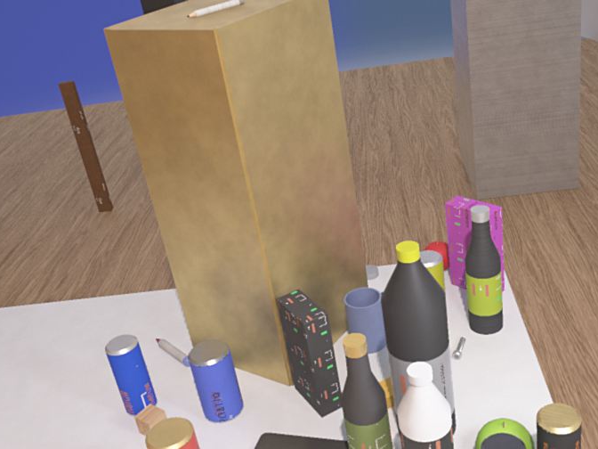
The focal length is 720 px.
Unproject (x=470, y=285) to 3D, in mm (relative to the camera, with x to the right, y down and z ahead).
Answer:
(292, 104, 1224)

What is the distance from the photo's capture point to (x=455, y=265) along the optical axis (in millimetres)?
1381

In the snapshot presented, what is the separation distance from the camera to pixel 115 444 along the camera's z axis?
1.17 meters

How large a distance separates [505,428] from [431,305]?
0.637ft

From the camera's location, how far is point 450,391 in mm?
1023

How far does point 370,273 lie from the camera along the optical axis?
4.827ft

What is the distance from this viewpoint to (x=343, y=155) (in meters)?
1.24

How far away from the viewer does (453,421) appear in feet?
3.44

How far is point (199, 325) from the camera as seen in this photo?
4.251ft

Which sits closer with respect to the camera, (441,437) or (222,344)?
(441,437)

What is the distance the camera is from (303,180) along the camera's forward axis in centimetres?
115.6

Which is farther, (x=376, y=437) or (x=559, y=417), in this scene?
(x=376, y=437)

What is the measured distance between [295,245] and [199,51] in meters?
0.35

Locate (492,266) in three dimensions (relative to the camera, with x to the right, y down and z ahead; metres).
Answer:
(0.322, 0.070, 1.192)

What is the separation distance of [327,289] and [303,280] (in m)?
0.08

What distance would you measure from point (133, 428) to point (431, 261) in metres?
0.57

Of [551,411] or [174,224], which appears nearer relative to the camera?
[551,411]

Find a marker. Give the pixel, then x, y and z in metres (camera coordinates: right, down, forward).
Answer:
(173, 351), at (-0.229, 0.233, 1.340)

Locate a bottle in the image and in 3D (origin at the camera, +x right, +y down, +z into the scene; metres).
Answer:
[363,399], at (0.083, 0.225, 0.929)
